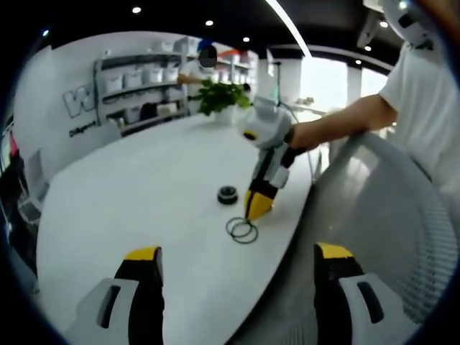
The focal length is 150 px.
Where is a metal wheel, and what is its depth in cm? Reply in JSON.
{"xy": [228, 195], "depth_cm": 30.0}
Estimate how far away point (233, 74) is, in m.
3.203
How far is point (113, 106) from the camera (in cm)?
172.2
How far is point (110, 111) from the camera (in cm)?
170.8
